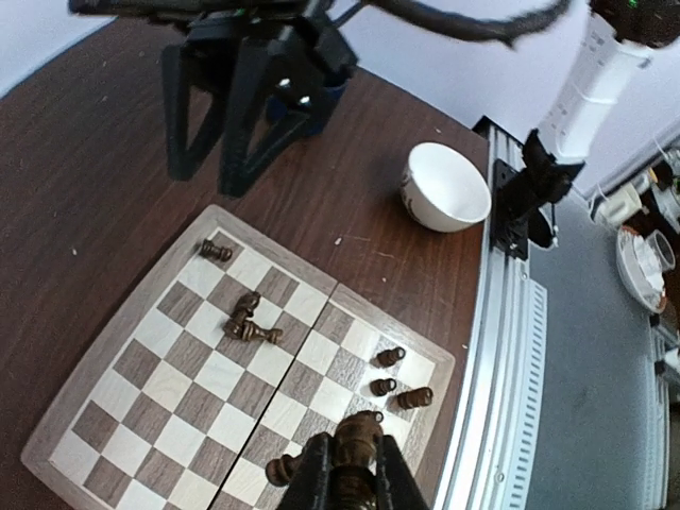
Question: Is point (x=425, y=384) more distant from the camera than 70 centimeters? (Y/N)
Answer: N

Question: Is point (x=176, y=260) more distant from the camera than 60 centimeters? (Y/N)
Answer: N

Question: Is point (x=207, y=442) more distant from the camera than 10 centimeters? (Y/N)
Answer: Y

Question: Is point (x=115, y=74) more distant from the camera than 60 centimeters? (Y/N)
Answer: N

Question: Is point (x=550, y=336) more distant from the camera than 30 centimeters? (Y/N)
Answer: Y

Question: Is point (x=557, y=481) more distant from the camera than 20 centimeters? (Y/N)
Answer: Y

